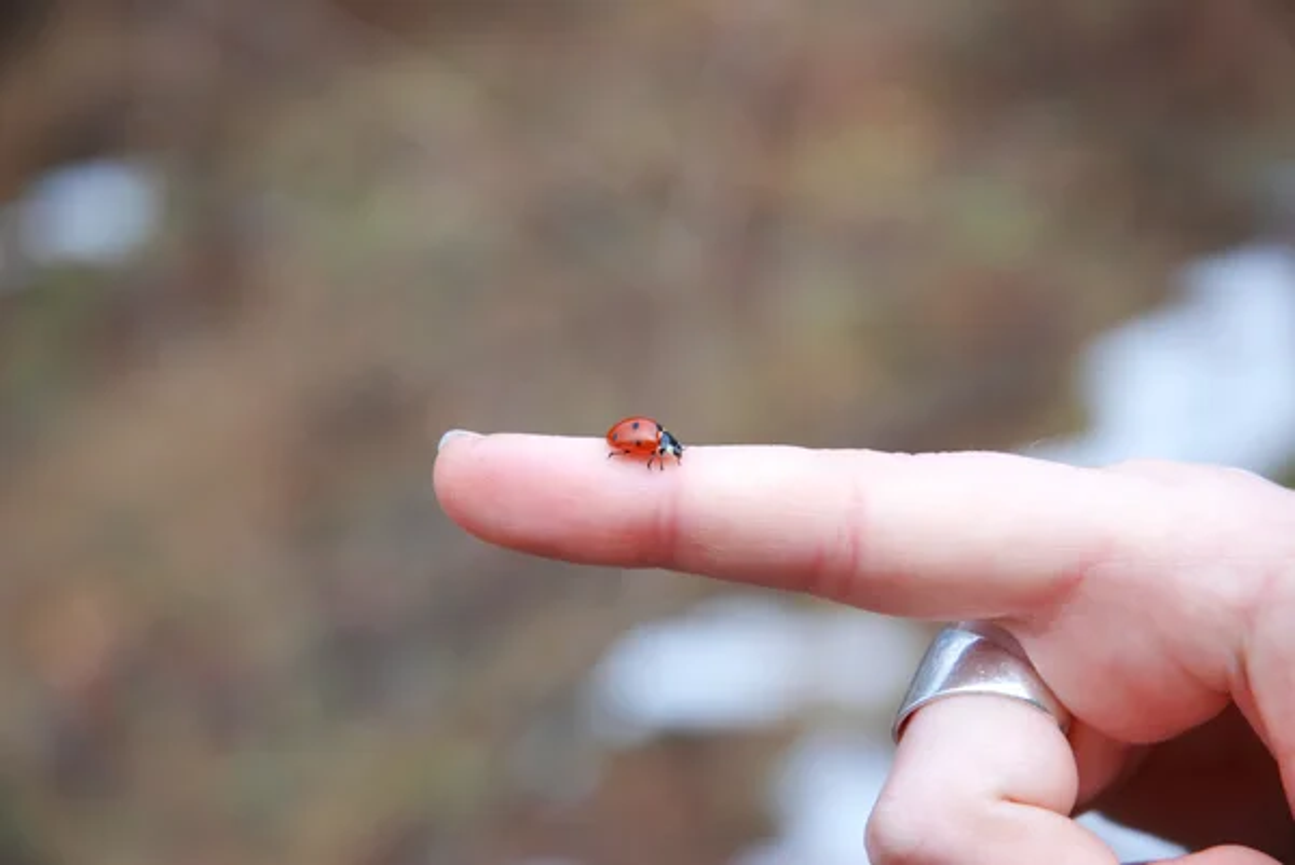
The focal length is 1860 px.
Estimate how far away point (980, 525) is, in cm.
20.9
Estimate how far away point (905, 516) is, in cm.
20.8
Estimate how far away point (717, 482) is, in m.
0.205
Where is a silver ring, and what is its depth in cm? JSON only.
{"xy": [978, 674], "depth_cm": 21.7}
